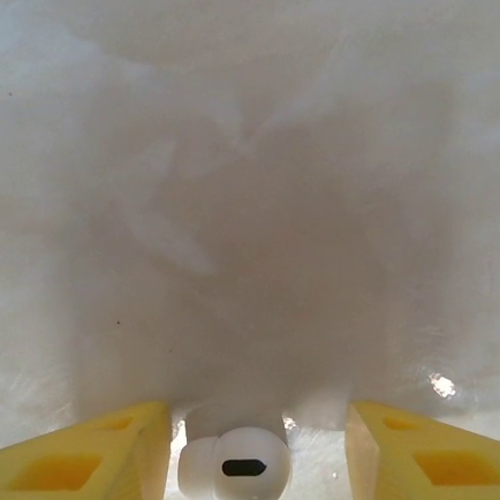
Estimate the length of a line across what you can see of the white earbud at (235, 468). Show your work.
Physical size ≈ 2.2 cm
Edges: (180, 462), (289, 474)
Size in the image = √((289 - 180)² + (474 - 462)²) = 110 px
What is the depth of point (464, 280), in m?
0.091
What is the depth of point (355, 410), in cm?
8.7
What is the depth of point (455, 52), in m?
0.080
